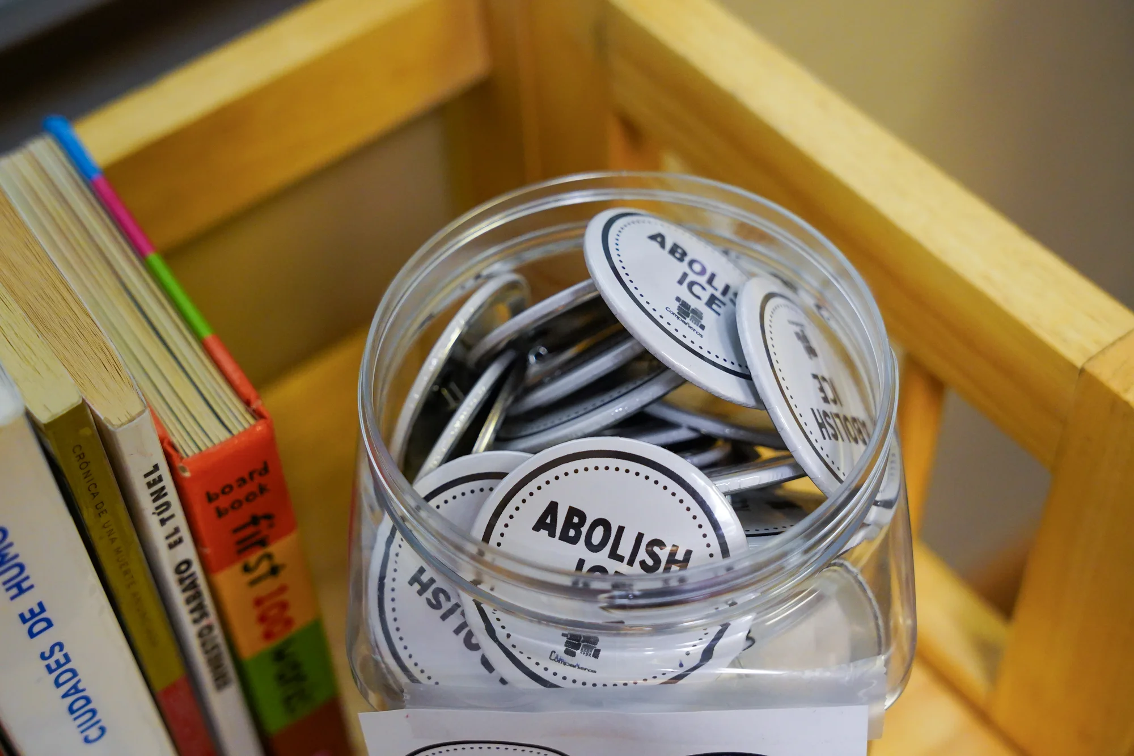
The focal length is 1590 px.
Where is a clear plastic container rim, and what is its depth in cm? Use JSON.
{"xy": [627, 589], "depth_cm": 32.7}
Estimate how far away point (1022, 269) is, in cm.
37.7
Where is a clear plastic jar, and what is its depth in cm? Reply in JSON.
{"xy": [773, 586], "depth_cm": 34.4}
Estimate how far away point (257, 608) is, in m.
0.40
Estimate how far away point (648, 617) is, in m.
0.34
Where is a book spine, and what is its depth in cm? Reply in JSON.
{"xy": [126, 574], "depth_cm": 36.3}
